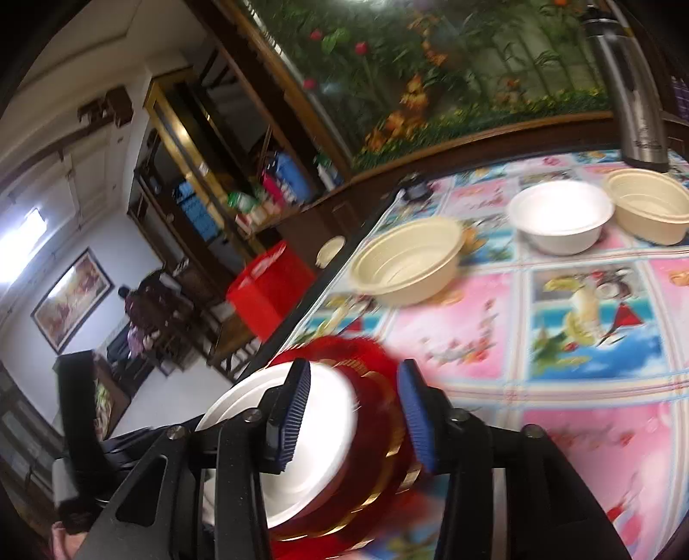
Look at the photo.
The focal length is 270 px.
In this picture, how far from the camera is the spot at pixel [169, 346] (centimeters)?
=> 273.3 centimeters
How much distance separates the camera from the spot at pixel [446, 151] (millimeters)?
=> 1066 millimeters
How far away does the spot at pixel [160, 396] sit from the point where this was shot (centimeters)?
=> 240.5 centimeters
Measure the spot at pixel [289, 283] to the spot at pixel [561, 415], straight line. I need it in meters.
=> 0.640 meters
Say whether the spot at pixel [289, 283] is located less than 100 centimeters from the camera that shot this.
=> Yes
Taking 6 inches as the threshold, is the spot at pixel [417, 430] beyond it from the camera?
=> No
